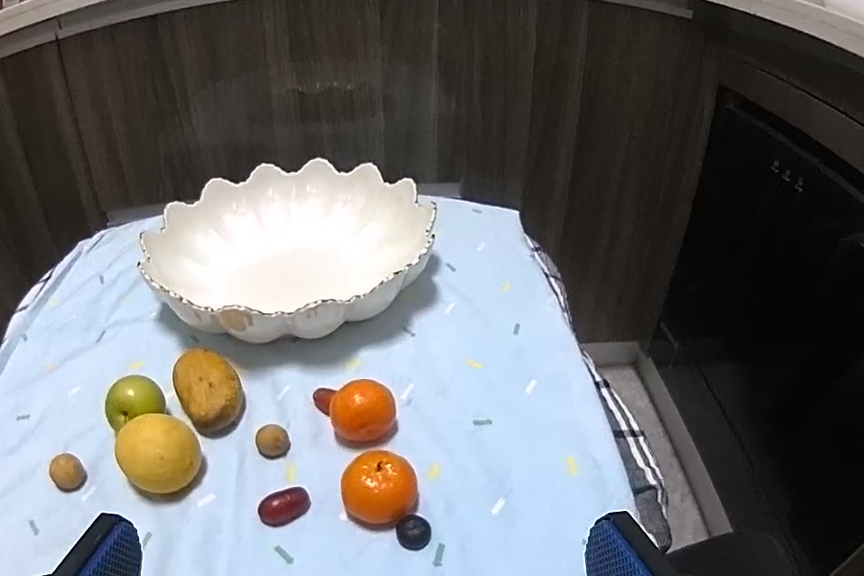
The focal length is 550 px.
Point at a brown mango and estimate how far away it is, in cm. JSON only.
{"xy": [206, 389], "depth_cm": 38.5}
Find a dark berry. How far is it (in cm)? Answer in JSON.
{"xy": [413, 532], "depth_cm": 30.9}
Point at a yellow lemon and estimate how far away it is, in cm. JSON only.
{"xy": [157, 455], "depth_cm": 32.3}
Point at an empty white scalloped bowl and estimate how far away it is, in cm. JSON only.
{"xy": [289, 268], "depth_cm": 54.2}
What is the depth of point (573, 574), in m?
0.286
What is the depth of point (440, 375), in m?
0.419
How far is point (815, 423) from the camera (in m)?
0.517
